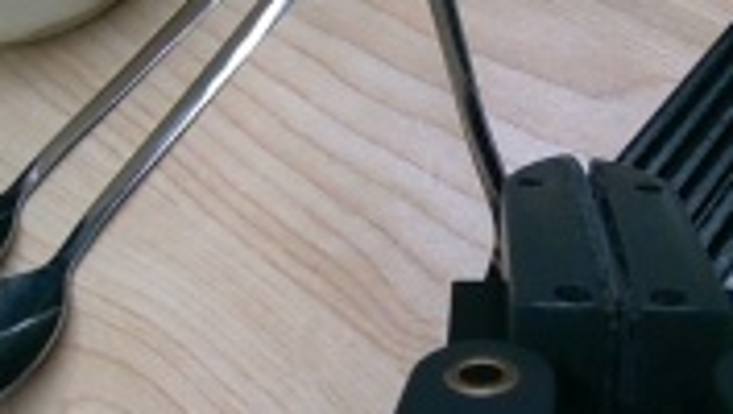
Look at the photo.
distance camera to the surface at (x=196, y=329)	18.8 cm
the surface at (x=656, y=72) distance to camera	18.9 cm
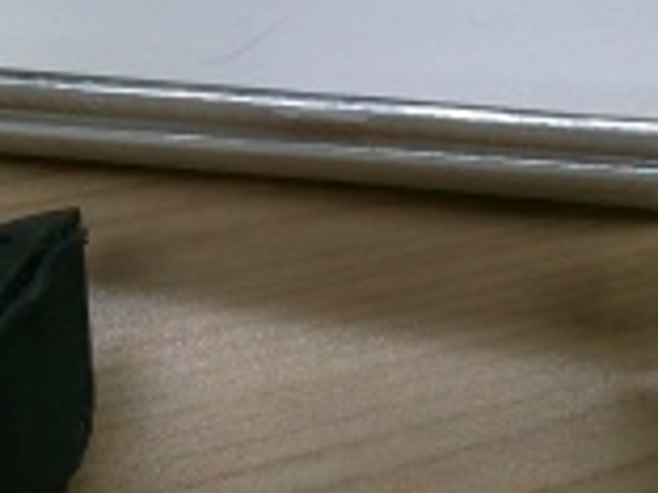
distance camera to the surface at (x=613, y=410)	10.7 cm
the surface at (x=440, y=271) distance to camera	11.4 cm
